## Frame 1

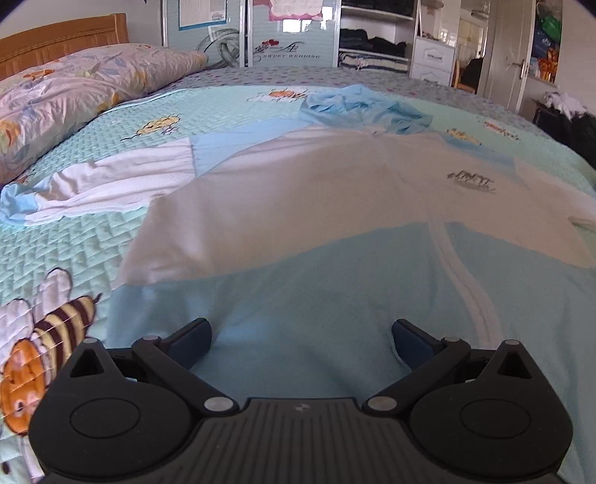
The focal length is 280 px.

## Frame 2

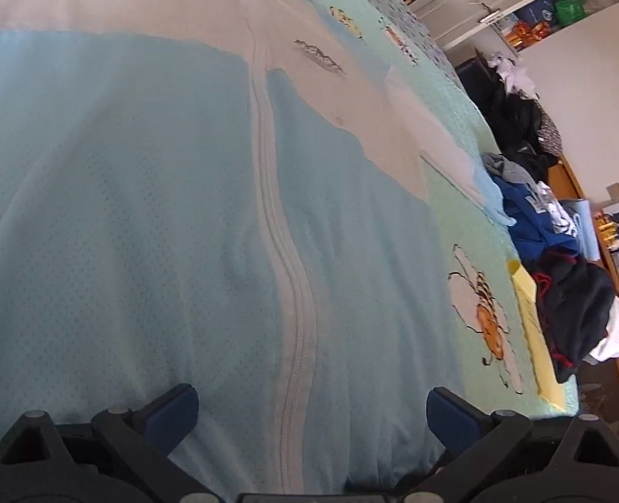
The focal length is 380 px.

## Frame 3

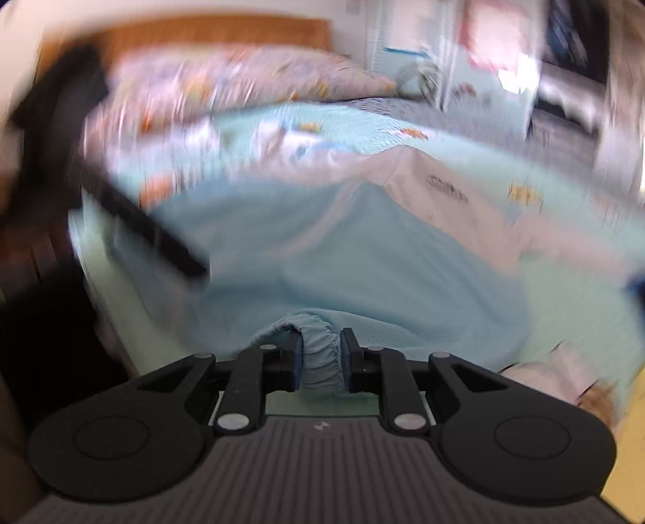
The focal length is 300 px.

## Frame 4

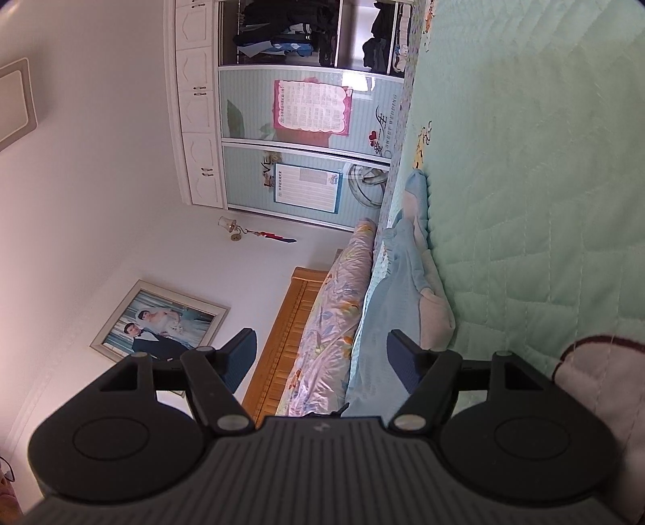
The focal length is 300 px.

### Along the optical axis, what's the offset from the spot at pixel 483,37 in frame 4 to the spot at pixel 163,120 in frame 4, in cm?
I'd say 221.5 cm.

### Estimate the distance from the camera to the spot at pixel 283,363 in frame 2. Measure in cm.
Its depth is about 17.1 cm.

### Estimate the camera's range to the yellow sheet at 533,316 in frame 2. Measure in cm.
60.0 cm, roughly.

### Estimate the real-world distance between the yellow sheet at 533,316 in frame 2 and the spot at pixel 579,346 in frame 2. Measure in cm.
Around 13.7 cm.

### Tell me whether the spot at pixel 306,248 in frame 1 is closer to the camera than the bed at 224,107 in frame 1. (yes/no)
Yes.

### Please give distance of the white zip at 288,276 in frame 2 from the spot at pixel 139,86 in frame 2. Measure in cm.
Around 13.2 cm, point to point.

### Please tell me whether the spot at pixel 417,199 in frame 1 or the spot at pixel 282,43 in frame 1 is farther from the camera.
The spot at pixel 282,43 in frame 1, I'd say.

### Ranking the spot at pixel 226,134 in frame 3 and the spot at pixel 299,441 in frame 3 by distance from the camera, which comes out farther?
The spot at pixel 226,134 in frame 3, it's more distant.

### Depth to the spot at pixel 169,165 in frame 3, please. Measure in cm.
55.3 cm from the camera.

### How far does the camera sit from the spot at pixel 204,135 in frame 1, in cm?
Approximately 36.1 cm.

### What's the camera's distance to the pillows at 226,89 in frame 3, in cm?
That's 84.2 cm.

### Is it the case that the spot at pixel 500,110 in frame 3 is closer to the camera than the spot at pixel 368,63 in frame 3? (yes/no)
Yes.

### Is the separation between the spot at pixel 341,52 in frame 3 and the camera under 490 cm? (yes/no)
Yes.

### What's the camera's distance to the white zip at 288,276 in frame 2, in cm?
Around 19.5 cm.

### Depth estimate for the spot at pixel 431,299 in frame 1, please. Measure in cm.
15.1 cm, roughly.

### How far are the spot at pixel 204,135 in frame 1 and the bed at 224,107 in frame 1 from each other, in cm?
It comes to 18.8 cm.

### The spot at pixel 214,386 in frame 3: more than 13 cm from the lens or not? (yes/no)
No.

